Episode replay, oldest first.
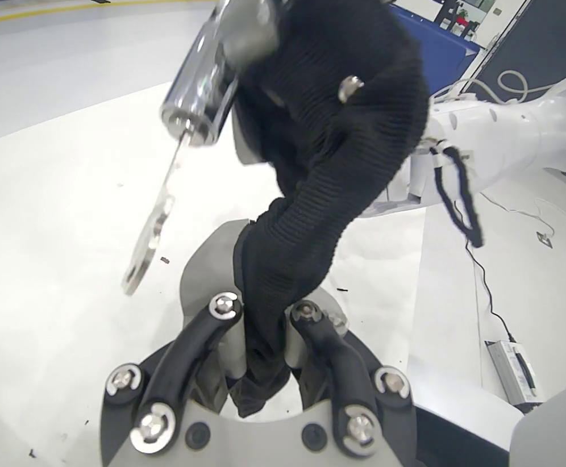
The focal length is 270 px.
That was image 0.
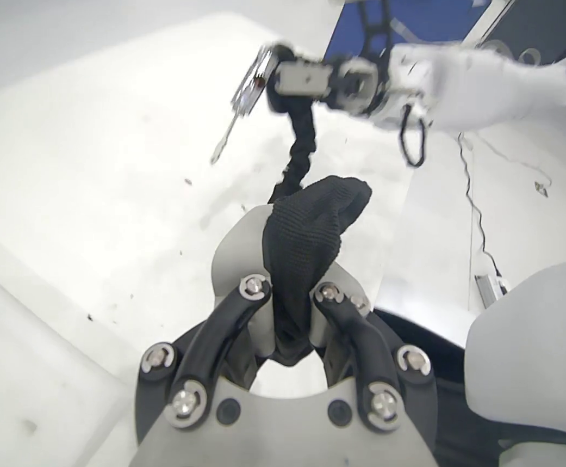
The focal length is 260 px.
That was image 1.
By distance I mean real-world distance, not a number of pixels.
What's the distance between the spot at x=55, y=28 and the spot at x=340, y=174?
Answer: approx. 194.3 cm
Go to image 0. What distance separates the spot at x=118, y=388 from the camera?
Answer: approx. 6.4 cm
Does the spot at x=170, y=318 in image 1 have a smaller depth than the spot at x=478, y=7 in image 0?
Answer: yes
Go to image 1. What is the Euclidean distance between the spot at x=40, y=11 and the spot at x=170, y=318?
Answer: approx. 221.0 cm
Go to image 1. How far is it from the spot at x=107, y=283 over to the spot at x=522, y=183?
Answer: approx. 271.3 cm
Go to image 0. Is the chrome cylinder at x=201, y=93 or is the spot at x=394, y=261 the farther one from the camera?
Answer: the spot at x=394, y=261
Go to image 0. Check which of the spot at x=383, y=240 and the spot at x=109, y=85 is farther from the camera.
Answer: the spot at x=109, y=85
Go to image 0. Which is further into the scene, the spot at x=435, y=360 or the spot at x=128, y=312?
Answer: the spot at x=435, y=360
